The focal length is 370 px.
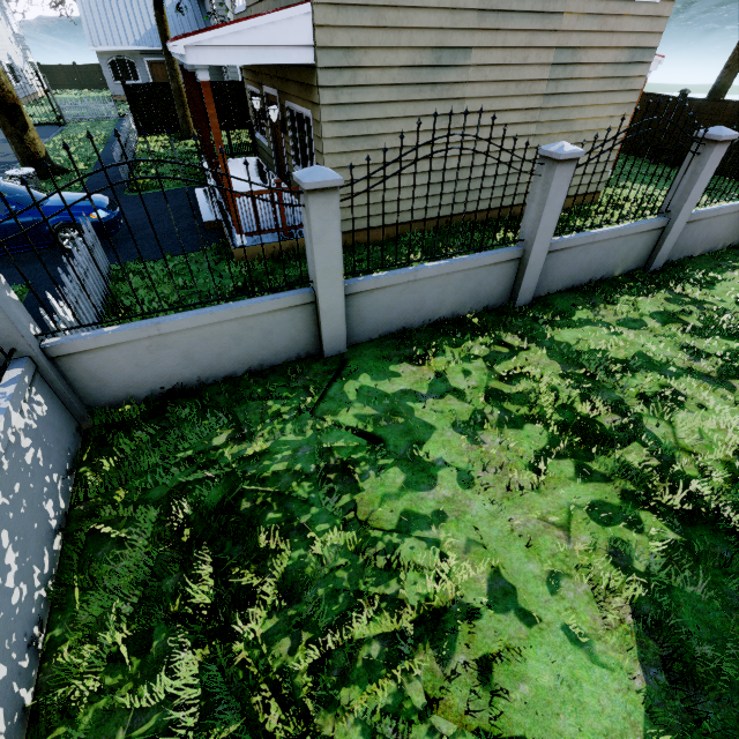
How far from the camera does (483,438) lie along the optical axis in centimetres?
418

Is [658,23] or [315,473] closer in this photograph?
[315,473]

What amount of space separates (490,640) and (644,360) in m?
4.24

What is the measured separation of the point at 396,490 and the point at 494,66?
323 inches

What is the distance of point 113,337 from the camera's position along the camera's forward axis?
404cm

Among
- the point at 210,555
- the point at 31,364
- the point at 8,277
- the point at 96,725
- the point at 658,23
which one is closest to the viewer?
the point at 96,725

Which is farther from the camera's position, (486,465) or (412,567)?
(486,465)

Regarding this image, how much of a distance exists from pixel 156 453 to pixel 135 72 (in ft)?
128

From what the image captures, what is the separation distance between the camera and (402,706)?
2.47 meters

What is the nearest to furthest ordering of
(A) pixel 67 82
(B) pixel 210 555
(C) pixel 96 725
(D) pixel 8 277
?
1. (C) pixel 96 725
2. (B) pixel 210 555
3. (D) pixel 8 277
4. (A) pixel 67 82

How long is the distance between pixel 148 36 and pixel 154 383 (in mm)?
38229

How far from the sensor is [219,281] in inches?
274

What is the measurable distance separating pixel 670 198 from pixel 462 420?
20.0ft

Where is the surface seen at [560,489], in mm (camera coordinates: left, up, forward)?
(-1914, -1197, 3701)

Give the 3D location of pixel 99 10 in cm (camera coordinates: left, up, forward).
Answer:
(2031, 2700, 2783)

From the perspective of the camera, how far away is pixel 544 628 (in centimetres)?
282

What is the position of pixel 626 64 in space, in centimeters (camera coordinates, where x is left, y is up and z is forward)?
(-575, 683, 827)

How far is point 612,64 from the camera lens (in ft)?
26.7

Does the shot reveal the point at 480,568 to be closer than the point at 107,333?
Yes

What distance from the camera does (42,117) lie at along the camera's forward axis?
24.4 metres

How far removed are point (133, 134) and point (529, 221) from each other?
19010 mm

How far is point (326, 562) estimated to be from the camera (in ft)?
10.5

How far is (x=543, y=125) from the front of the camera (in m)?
8.35
